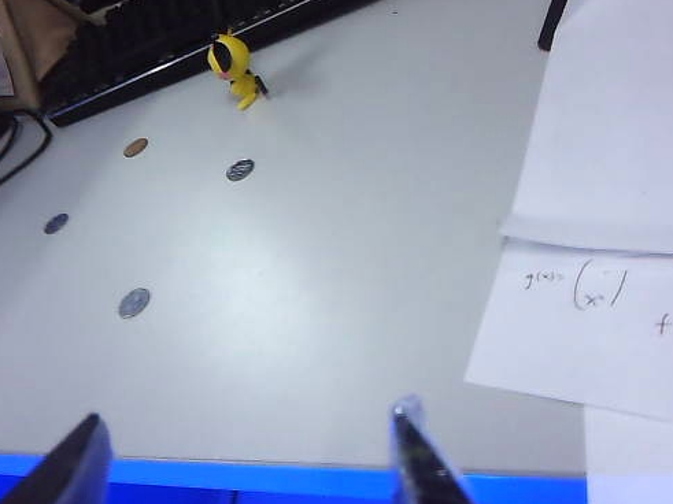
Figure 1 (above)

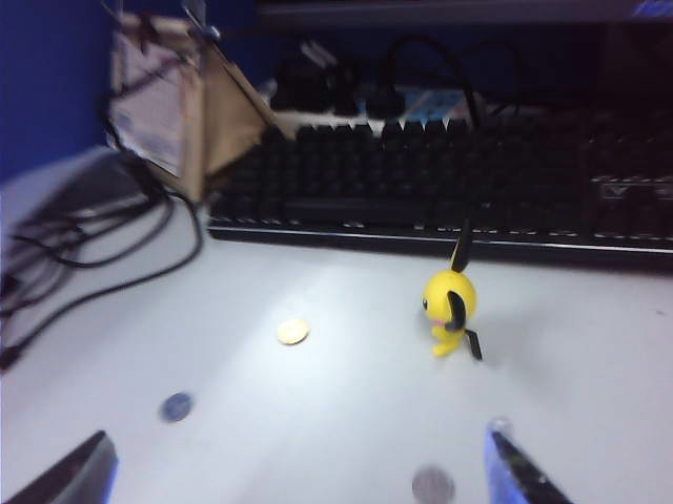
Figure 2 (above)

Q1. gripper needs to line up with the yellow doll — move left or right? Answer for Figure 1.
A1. left

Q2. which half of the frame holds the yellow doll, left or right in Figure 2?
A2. right

